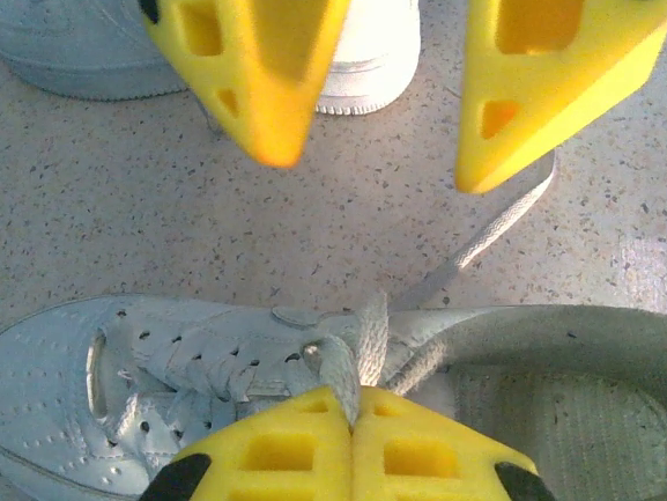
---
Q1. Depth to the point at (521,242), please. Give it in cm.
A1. 22.1 cm, roughly.

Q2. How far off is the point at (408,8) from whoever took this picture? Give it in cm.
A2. I'd estimate 21.8 cm.

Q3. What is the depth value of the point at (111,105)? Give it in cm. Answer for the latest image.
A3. Looks like 29.5 cm.

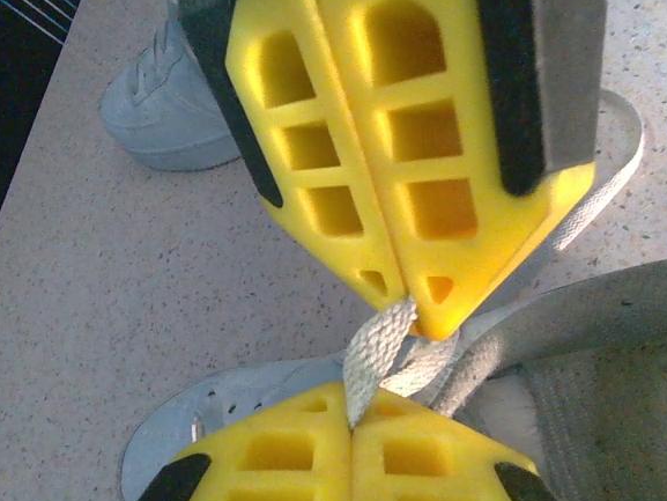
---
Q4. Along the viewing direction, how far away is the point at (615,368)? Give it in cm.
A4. It's 15.1 cm away.

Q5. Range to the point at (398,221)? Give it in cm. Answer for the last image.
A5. Approximately 7.0 cm.

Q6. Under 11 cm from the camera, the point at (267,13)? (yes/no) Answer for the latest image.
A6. yes

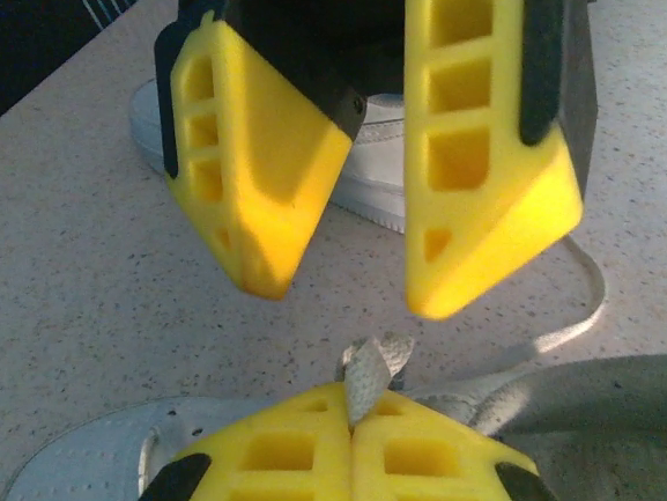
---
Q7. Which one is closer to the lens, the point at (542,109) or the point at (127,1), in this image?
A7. The point at (542,109).

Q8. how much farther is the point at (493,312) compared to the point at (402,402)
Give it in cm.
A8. Approximately 15.8 cm.

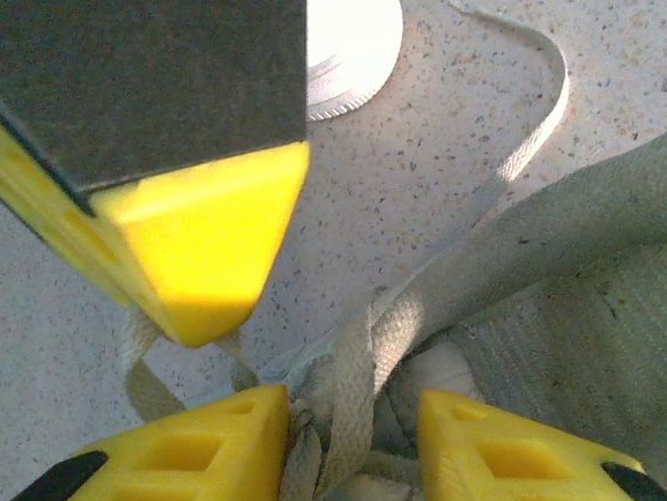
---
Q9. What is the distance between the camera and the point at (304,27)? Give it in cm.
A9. The point at (304,27) sits about 7.6 cm away.

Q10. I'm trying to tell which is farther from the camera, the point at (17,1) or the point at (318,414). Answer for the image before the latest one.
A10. It would be the point at (17,1).

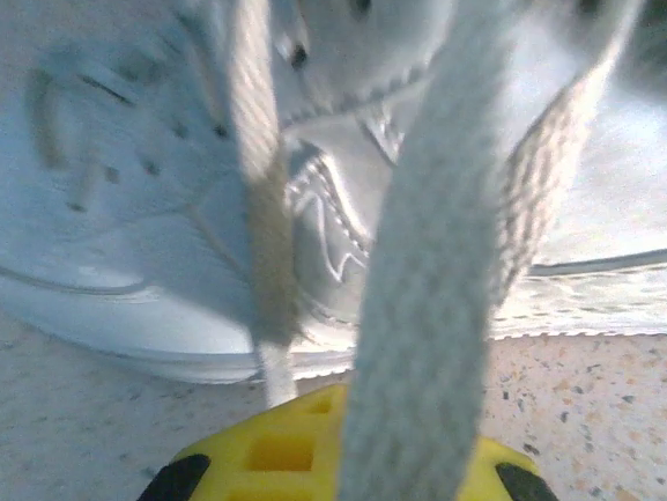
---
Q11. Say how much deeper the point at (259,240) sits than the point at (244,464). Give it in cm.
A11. by 2.3 cm

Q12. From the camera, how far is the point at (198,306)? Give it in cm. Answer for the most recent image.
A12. The depth is 11.3 cm.

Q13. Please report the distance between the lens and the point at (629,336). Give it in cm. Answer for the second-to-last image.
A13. That's 13.2 cm.

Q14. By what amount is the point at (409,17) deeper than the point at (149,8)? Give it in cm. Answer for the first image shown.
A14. Roughly 13.4 cm farther from the camera.

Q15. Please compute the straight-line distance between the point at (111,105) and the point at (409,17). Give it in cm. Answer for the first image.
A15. Approximately 19.8 cm.

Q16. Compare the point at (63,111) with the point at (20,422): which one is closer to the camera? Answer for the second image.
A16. Going with the point at (20,422).

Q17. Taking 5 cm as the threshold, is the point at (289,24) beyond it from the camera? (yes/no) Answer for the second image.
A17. yes

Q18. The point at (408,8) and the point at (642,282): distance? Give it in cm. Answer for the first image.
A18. Best guess: 17.3 cm.

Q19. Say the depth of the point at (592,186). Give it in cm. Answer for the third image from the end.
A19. Looks like 27.9 cm.

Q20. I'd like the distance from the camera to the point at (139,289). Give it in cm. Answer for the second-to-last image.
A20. Roughly 7.2 cm.

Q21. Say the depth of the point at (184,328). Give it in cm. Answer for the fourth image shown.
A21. 7.8 cm or so.

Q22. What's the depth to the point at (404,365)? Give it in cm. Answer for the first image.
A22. Roughly 10.8 cm.

